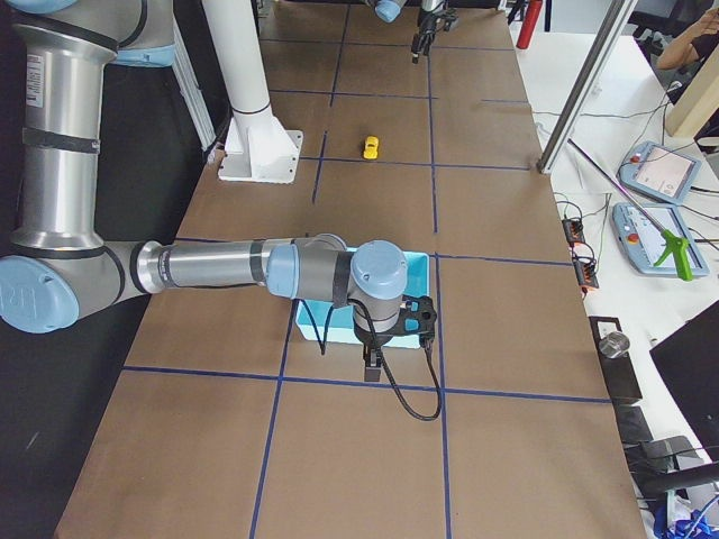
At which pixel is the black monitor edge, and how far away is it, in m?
(686, 361), 0.905 m
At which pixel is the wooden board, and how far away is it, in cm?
(698, 101), 160.0 cm
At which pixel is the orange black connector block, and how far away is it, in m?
(585, 268), 1.286 m
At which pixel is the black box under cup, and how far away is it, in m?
(620, 378), 1.060 m
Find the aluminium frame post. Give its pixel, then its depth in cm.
(584, 89), 117.4 cm
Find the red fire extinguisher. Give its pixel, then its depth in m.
(531, 16), 2.003 m
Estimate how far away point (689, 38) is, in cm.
178.6
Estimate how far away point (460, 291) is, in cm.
116.7
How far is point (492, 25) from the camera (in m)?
2.06
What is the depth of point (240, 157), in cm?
145.7
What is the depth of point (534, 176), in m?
1.43
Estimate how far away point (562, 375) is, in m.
1.03
